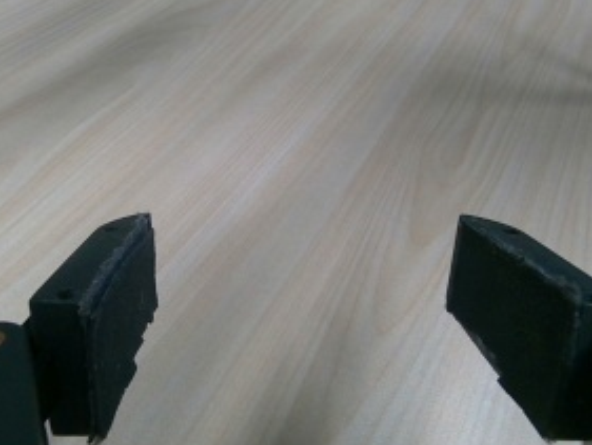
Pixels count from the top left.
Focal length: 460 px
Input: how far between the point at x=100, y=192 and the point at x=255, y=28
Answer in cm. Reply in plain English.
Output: From the point at x=100, y=192 to the point at x=255, y=28 it is 14.9 centimetres.
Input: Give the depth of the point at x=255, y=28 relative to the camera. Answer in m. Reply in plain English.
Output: The distance between the lens and the point at x=255, y=28 is 0.275 metres.
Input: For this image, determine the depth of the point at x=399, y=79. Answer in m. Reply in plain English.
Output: The point at x=399, y=79 appears at a camera distance of 0.258 metres.
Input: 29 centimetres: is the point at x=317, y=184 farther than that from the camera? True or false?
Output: False.
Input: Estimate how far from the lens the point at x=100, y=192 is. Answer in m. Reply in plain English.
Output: The camera is separated from the point at x=100, y=192 by 0.187 metres.
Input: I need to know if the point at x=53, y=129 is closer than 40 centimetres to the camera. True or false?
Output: True.
